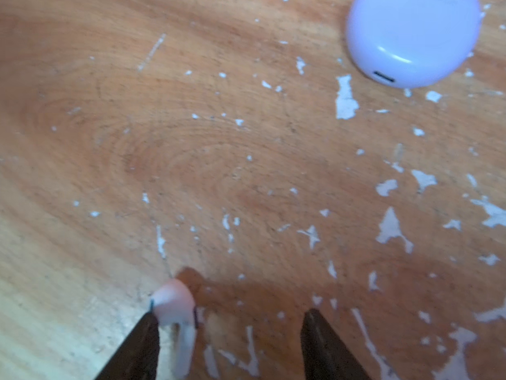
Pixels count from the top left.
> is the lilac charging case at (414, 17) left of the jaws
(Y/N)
N.
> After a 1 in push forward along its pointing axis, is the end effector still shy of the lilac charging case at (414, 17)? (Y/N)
Y.
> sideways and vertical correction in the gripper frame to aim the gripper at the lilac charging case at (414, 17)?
Right: 2.9 in, up: 3.5 in.
